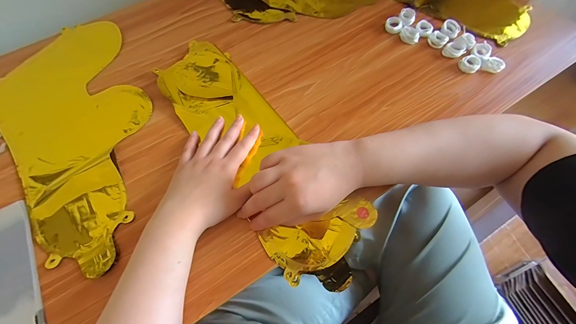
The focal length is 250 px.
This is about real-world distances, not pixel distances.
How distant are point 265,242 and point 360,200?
5.09 inches

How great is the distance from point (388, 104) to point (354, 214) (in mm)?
186

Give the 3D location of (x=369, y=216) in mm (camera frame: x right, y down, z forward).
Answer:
(100, 67, 312)

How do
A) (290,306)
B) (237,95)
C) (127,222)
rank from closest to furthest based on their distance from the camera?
(127,222), (237,95), (290,306)

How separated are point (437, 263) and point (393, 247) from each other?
0.244 ft

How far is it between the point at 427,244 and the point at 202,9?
601 mm

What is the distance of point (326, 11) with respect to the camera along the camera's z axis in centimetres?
47.9

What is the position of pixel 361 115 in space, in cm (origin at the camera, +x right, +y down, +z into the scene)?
(11.1, -6.9, 38.4)

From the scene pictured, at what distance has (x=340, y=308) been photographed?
47.7 cm

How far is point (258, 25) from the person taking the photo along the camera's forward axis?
459 millimetres

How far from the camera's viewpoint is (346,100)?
395 mm

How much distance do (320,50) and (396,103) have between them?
0.157 m

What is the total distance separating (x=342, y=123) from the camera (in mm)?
375

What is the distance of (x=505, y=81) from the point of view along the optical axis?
15.90 inches

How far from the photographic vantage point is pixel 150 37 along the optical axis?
457mm

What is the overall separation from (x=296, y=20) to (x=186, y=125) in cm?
27.7

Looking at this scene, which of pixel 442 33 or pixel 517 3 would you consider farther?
pixel 517 3

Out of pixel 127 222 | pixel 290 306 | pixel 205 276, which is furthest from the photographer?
pixel 290 306

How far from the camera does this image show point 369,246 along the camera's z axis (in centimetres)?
48.9

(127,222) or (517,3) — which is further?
(517,3)

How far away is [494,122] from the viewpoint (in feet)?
1.015

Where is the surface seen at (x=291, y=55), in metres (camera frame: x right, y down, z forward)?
(0.007, -0.183, 0.436)

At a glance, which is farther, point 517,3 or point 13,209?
point 517,3
